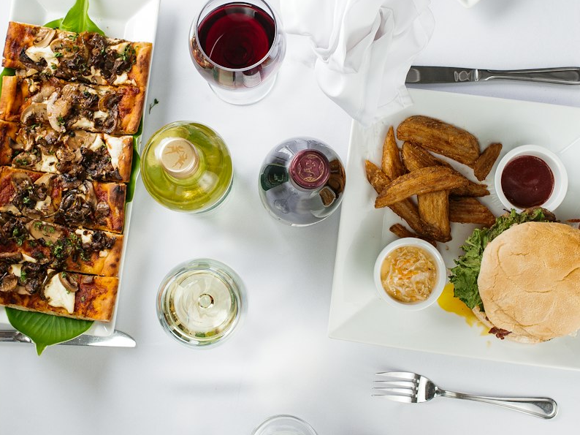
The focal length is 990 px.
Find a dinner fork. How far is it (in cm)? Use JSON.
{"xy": [429, 391], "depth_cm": 102.0}
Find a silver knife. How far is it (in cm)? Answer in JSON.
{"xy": [13, 334], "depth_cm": 104.7}
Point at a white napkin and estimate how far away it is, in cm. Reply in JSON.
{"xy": [354, 22], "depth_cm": 88.6}
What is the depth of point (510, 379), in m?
1.03
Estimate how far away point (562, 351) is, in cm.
98.7
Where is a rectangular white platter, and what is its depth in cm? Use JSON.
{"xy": [112, 22], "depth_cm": 106.6}
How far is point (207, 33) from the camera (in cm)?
97.7
